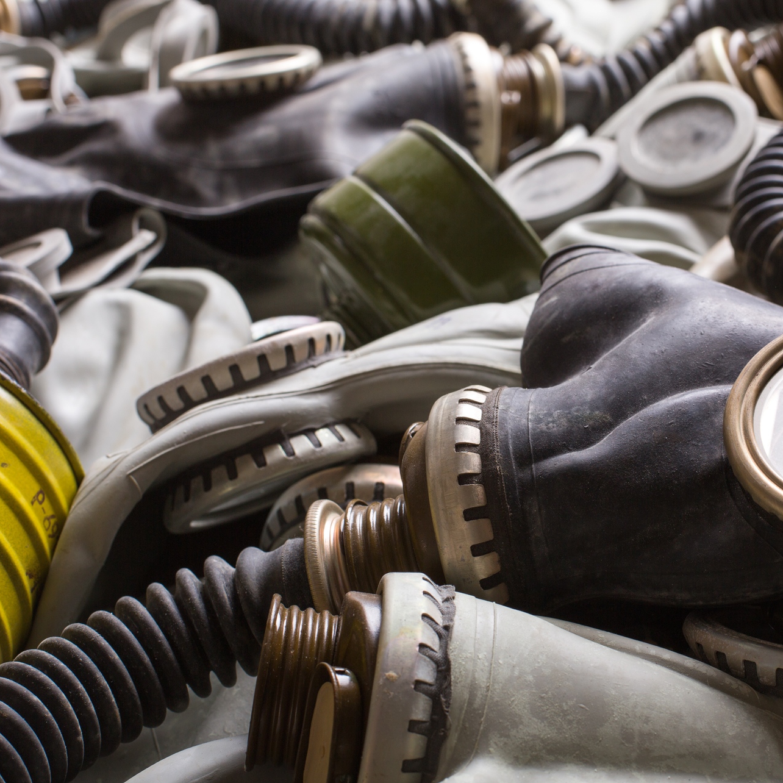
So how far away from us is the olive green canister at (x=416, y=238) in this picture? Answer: approximately 0.535 m
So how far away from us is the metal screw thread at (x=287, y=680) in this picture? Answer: approximately 0.345 m
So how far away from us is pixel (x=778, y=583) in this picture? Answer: approximately 0.344 m
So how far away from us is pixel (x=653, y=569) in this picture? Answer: approximately 0.355 m
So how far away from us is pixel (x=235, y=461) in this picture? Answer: approximately 0.451 m
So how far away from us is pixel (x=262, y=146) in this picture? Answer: approximately 0.653 m
